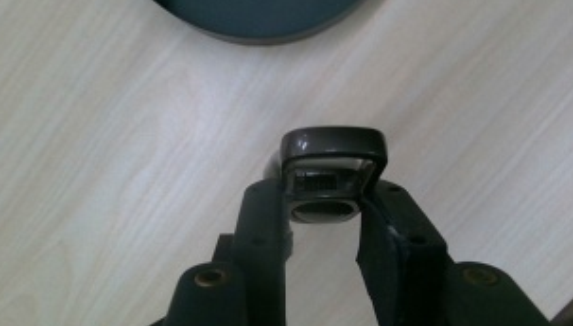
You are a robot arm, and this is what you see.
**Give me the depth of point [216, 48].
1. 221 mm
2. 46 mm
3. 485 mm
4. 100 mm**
1.

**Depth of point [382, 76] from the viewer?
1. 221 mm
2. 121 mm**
1.

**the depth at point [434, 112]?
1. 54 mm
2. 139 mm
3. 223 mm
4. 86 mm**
3.

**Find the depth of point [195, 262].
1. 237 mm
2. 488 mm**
1.

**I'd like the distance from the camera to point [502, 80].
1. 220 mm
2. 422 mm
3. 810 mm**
1.

